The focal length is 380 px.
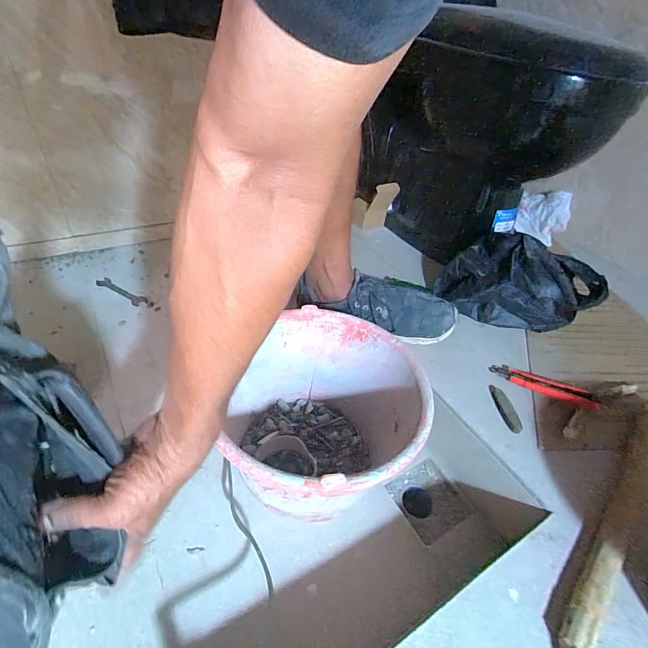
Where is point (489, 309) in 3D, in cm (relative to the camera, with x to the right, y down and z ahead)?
(32.0, -2.8, 73.7)

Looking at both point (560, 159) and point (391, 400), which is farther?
point (560, 159)

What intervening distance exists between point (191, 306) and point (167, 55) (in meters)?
0.824

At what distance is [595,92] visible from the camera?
25.77 inches

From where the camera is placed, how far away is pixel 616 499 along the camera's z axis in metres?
0.506

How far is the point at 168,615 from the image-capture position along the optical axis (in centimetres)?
44.3

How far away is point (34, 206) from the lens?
85.6 cm

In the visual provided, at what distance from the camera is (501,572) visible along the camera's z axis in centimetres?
41.3

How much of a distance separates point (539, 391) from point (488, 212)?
1.380ft

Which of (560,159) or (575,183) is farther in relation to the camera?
(575,183)

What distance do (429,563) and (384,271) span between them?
628mm

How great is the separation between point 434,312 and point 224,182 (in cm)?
51.3

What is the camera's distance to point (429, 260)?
896 millimetres

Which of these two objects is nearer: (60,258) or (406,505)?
(406,505)

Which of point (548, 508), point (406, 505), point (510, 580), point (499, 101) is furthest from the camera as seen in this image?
point (499, 101)

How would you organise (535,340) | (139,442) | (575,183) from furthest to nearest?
1. (575,183)
2. (535,340)
3. (139,442)

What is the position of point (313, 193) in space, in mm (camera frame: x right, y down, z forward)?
(-7, -80, 232)

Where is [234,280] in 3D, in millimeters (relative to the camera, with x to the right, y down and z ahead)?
(-60, -29, 253)

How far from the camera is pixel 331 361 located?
0.624m

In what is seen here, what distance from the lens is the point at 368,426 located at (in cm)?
59.5

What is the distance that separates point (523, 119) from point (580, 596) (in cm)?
80.2

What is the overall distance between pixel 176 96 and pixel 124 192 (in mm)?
259

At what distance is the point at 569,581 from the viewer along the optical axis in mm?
409
